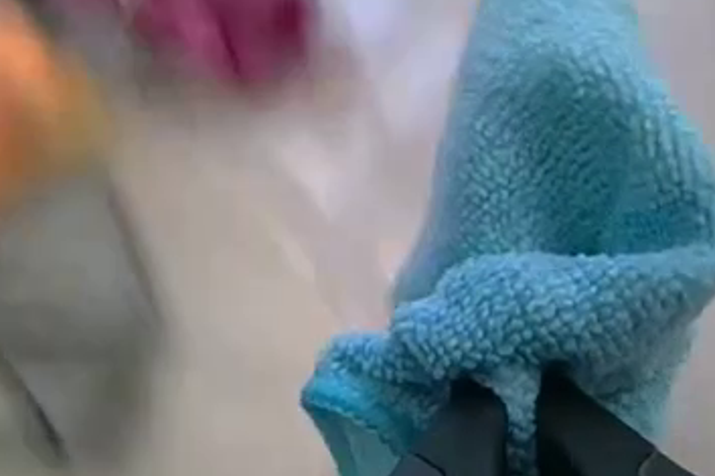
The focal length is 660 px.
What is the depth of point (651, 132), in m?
0.108
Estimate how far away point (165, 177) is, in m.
0.386
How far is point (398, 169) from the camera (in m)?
0.329
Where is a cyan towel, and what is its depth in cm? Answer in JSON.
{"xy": [485, 323], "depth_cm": 9.6}
